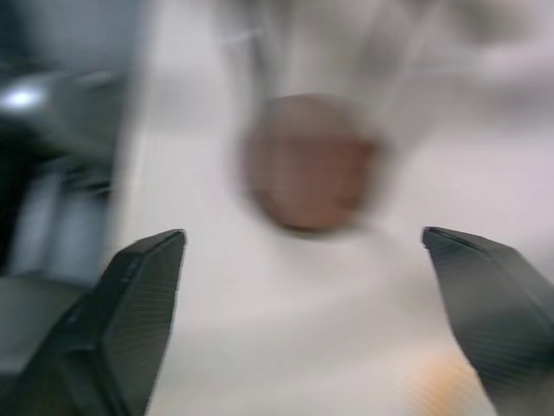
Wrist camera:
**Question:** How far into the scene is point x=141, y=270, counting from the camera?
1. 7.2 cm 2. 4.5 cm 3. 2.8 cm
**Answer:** 1

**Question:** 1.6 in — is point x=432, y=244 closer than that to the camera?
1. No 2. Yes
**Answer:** 1

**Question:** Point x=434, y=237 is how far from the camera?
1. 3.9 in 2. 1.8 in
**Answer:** 1

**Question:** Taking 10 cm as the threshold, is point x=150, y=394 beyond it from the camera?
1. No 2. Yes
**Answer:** 1

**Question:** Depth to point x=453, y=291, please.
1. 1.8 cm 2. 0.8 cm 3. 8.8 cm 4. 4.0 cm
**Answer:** 3

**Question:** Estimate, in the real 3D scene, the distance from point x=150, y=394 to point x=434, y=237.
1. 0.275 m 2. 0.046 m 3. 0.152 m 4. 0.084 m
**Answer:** 4

